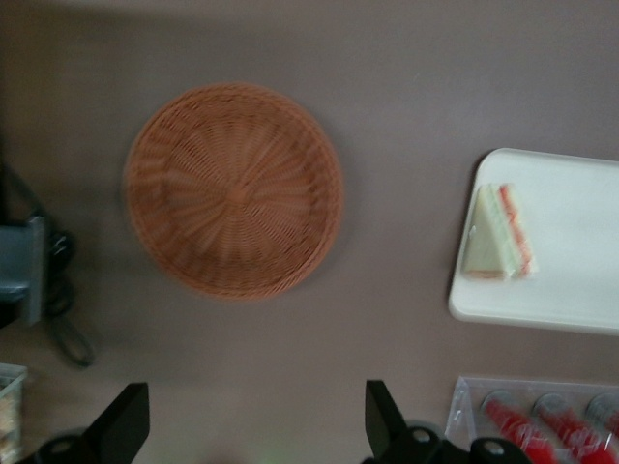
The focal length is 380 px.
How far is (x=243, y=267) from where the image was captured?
1.863 ft

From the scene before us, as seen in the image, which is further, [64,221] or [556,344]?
[556,344]

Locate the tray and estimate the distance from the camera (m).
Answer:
(570, 280), 0.600 m

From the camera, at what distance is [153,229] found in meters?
0.529

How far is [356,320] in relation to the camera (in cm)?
61.1

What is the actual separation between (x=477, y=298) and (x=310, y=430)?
366 mm

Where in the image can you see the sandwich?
[497, 237]

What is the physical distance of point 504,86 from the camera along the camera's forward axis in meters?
0.531

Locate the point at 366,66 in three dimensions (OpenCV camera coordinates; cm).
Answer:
(7.5, -23.9, 52.2)

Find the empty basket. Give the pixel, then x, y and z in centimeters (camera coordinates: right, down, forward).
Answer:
(232,188), at (-11.6, -7.0, 54.5)

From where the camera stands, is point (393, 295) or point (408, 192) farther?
point (393, 295)

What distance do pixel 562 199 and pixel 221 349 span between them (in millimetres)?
588

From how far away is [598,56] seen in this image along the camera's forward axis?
524 mm

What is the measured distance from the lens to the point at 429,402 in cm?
64.9

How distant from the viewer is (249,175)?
540 millimetres

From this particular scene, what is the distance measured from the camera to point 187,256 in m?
0.551

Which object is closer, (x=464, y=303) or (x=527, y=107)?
(x=527, y=107)

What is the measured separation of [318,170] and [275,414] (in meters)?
0.427

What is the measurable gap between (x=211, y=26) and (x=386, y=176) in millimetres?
320

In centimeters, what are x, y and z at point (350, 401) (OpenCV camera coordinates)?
(6.6, 28.5, 64.6)
